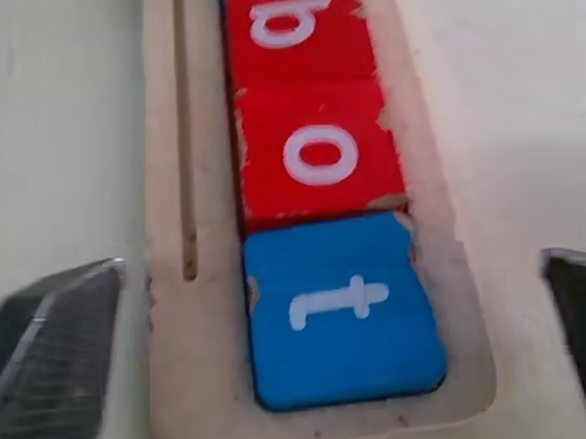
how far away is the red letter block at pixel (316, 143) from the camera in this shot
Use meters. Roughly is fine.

0.11 m

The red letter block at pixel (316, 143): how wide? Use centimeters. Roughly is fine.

3 cm

